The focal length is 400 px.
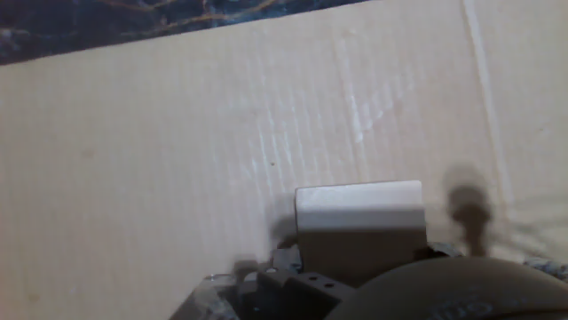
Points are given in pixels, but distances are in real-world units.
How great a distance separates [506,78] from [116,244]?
26.8 centimetres

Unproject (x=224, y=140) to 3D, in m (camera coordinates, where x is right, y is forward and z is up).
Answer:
(-0.042, 0.256, 0.014)

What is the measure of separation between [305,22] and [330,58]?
0.03m

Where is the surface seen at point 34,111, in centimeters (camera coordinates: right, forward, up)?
(-16.2, 25.5, 3.2)

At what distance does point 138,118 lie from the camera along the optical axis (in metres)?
0.26

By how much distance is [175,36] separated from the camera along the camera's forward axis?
0.26 m

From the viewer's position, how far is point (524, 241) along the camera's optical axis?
256mm

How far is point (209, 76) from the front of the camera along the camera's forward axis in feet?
0.85

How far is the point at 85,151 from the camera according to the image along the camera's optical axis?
254 millimetres

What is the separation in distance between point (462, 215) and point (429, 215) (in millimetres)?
21

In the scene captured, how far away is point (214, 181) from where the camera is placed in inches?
10.05

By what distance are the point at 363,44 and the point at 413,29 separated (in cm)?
3.3

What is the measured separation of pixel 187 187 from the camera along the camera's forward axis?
255 mm

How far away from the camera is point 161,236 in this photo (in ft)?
0.83
